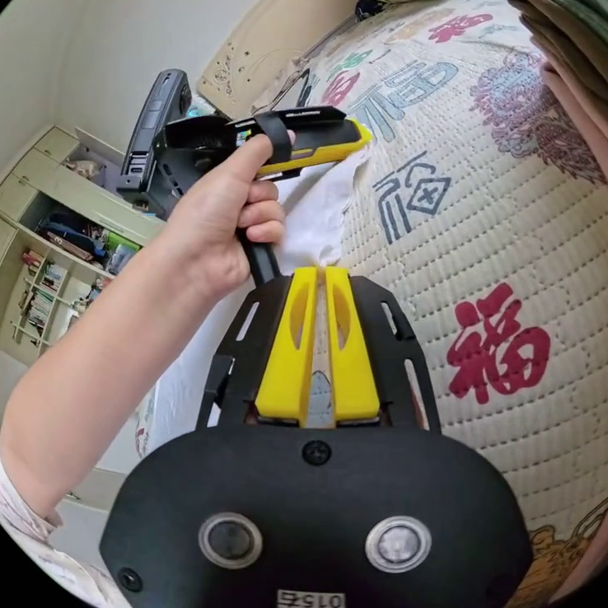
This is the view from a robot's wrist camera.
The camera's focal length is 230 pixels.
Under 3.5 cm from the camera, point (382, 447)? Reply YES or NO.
NO

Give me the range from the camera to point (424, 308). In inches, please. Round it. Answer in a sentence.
The depth of point (424, 308) is 5 in.

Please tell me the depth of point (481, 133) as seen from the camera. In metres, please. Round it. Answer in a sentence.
From the viewpoint of this photo, point (481, 133) is 0.11 m away.

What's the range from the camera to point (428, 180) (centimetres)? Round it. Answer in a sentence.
Looking through the camera, point (428, 180) is about 14 cm away.

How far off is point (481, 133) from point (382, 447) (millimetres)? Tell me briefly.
Straight-line distance, point (382, 447) to point (481, 133): 204 mm.

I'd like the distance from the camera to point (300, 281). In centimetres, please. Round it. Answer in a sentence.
The range from the camera to point (300, 281) is 11 cm.

